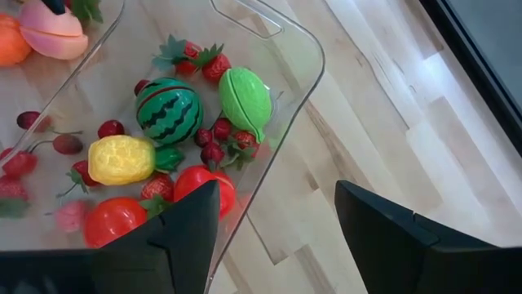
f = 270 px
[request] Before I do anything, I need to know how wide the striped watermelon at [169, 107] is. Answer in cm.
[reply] It measures about 6 centimetres.
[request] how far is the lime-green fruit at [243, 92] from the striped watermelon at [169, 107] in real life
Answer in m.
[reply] About 0.07 metres.
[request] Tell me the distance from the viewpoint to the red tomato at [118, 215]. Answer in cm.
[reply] It's about 22 centimetres away.
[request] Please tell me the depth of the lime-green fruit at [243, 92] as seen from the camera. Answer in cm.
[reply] It's roughly 26 centimetres from the lens.
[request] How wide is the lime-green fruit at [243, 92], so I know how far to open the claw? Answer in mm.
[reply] About 64 millimetres, judging by the image.
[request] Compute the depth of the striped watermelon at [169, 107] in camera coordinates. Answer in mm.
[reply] 230 millimetres, roughly.
